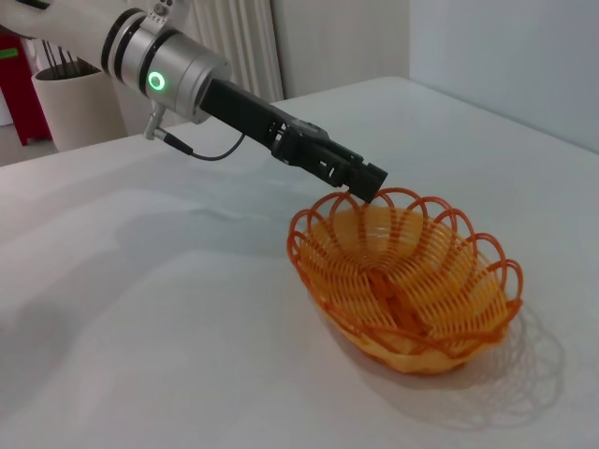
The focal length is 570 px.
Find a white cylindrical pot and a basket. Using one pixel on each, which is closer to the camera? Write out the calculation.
White cylindrical pot: pixel (80, 107), depth ~ 195.6 cm
Basket: pixel (402, 282), depth ~ 40.7 cm
Compare the depths: 40.7 < 195.6
Answer: basket
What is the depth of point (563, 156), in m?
0.566
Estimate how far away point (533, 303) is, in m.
0.380
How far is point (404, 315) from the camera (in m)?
0.378
